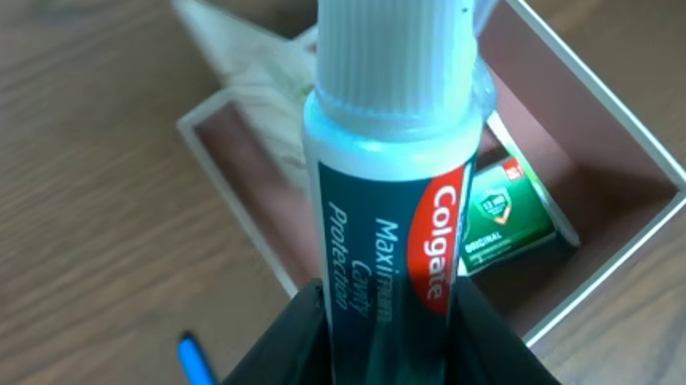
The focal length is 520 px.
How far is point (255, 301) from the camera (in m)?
0.327
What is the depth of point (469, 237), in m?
0.310
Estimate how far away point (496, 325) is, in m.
0.073
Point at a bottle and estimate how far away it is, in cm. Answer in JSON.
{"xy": [394, 114], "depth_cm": 5.7}
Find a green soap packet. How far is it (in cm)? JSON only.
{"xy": [510, 226], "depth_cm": 31.3}
